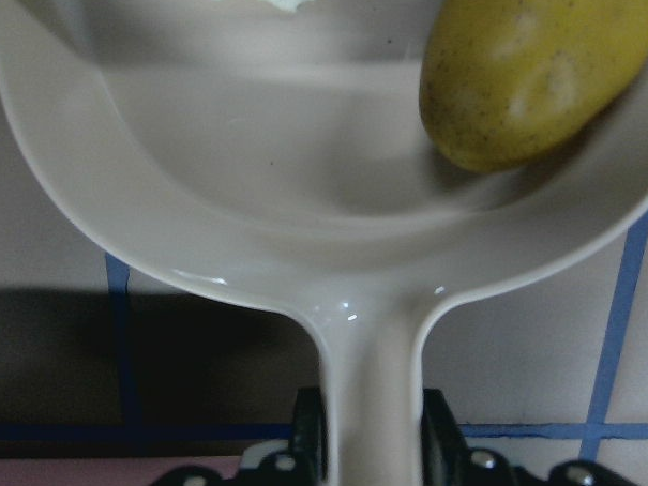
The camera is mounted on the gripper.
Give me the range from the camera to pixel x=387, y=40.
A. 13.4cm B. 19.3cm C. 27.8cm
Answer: B
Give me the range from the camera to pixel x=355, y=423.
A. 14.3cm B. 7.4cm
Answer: A
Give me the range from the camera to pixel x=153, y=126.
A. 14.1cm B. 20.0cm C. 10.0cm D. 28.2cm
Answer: B
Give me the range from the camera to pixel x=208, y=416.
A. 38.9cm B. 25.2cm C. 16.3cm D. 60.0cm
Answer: B
